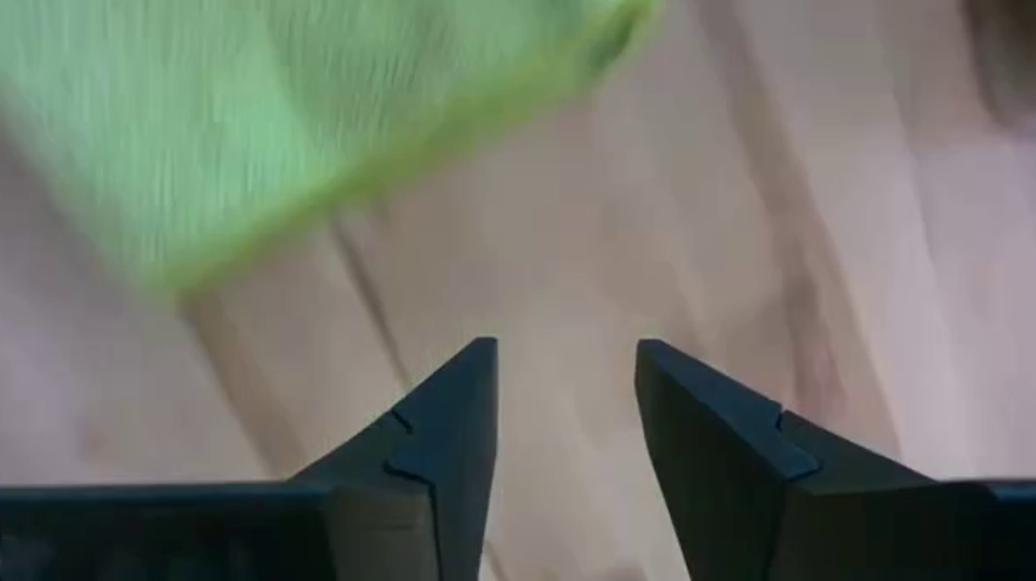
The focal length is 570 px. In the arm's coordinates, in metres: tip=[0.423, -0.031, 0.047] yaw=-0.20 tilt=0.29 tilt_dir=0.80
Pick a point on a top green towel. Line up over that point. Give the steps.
Top green towel: pixel (223, 87)
Spot straight below the gripper: (533, 307)
Gap right in the picture ≈ -0.075 m
Gap up in the picture ≈ 0.056 m
Picture right, in the arm's axes = (cos(yaw), sin(yaw)) = (cos(-0.20), sin(-0.20)) = (0.980, -0.199)
Picture up, in the arm's axes = (-sin(yaw), cos(yaw)) = (0.199, 0.980)
Move = gap right × picture right + gap up × picture up = -0.075 × (0.980, -0.199) + 0.056 × (0.199, 0.980) = (-0.062, 0.070) m
Target = tip + move = (0.423, -0.031) + (-0.062, 0.070) = (0.361, 0.039) m
Distance to move = √((-0.062)² + 0.070²) = 0.094 m
Lined up before the move (within 0.02 m)? 0.094 ≥ 0.02, so no
